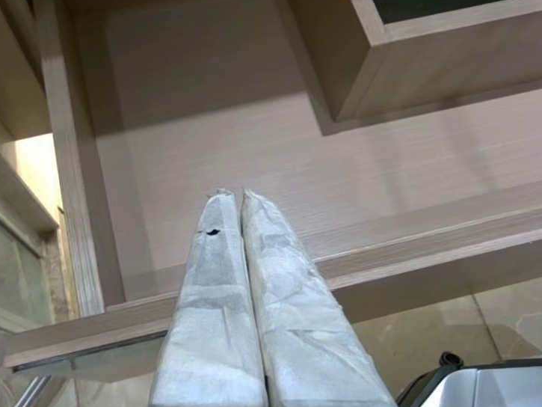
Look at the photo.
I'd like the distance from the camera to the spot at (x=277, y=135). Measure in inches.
Roughly 19.6in

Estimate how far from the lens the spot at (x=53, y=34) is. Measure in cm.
Roughly 36.3cm

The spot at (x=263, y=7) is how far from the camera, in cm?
Roughly 54.5cm

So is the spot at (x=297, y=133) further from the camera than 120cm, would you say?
No

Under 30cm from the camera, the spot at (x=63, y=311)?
No

